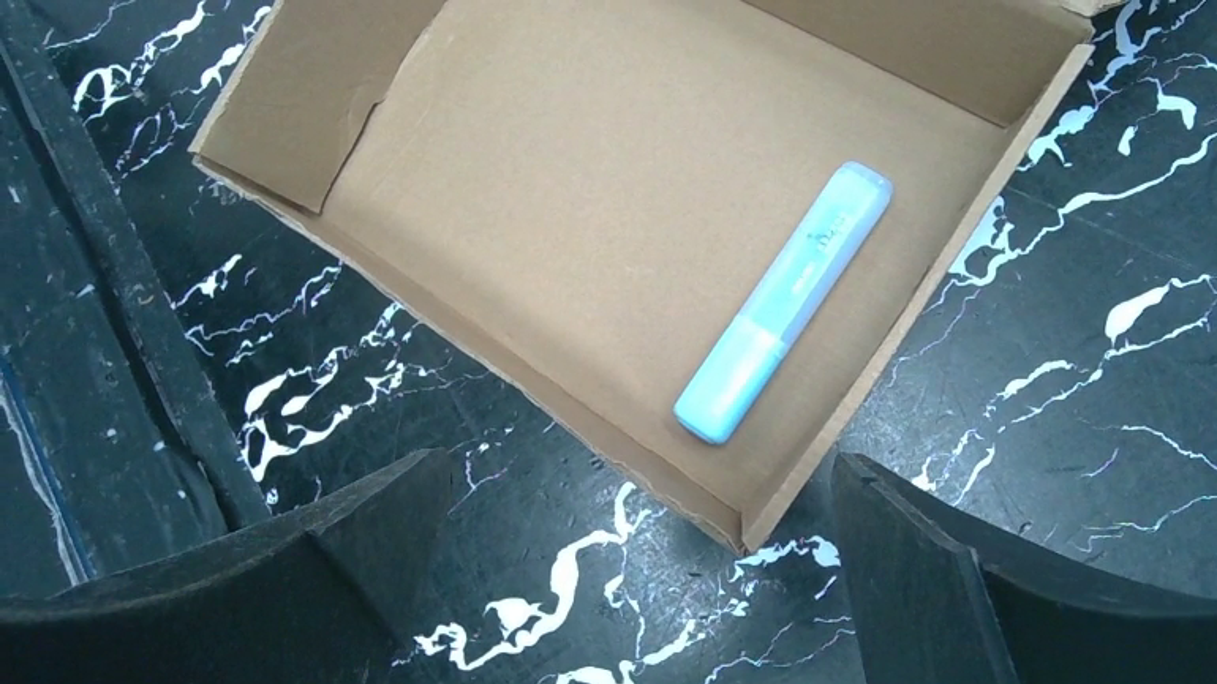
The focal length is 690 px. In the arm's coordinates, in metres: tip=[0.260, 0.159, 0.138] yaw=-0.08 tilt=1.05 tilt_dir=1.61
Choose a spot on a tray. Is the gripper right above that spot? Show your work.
Tray: pixel (602, 176)
Where the gripper would land: (711, 480)
Error right in the image ~ -0.043 m
Error up in the image ~ 0.128 m
Image right, in the arm's axes = (cos(yaw), sin(yaw)) = (cos(-0.08), sin(-0.08)) = (0.997, -0.080)
Image up, in the arm's axes = (-sin(yaw), cos(yaw)) = (0.080, 0.997)
Move = error right * image right + error up * image up = -0.043 * (0.997, -0.080) + 0.128 * (0.080, 0.997) = (-0.033, 0.131) m
New position = tip + move = (0.260, 0.159) + (-0.033, 0.131) = (0.227, 0.290) m
Distance to move = sqrt((-0.033)**2 + 0.131**2) = 0.135 m
Lined up (within 0.02 m)? 0.135 >= 0.02, so no
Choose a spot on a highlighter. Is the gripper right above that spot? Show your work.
Highlighter: pixel (784, 302)
Where the gripper would land: (711, 480)
Error right in the image ~ 0.031 m
Error up in the image ~ 0.064 m
Image right, in the arm's axes = (cos(yaw), sin(yaw)) = (cos(-0.08), sin(-0.08)) = (0.997, -0.080)
Image up, in the arm's axes = (-sin(yaw), cos(yaw)) = (0.080, 0.997)
Move = error right * image right + error up * image up = 0.031 * (0.997, -0.080) + 0.064 * (0.080, 0.997) = (0.036, 0.061) m
New position = tip + move = (0.260, 0.159) + (0.036, 0.061) = (0.296, 0.220) m
Distance to move = sqrt(0.036**2 + 0.061**2) = 0.071 m
Lined up (within 0.02 m)? 0.071 >= 0.02, so no
